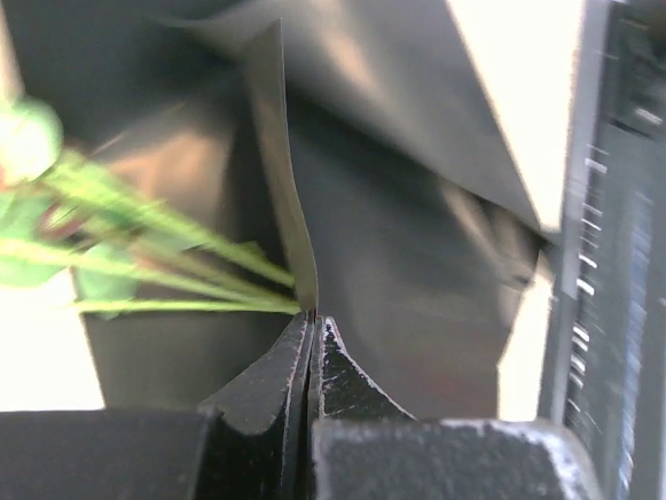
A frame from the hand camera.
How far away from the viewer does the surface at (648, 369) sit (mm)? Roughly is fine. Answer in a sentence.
The camera depth at the surface at (648, 369) is 403 millimetres.
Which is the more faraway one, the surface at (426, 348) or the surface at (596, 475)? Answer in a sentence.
Between the surface at (426, 348) and the surface at (596, 475), the one lying at greater depth is the surface at (596, 475).
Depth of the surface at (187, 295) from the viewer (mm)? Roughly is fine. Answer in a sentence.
The surface at (187, 295) sits 271 millimetres from the camera.
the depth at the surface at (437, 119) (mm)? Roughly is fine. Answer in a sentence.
The depth of the surface at (437, 119) is 346 millimetres.
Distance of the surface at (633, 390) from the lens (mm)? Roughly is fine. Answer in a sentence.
The depth of the surface at (633, 390) is 395 millimetres.
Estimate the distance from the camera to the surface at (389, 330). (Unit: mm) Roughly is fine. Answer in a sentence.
The surface at (389, 330) is at a depth of 310 millimetres.
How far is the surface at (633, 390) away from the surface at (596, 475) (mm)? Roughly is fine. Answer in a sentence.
The distance of the surface at (633, 390) from the surface at (596, 475) is about 83 millimetres.
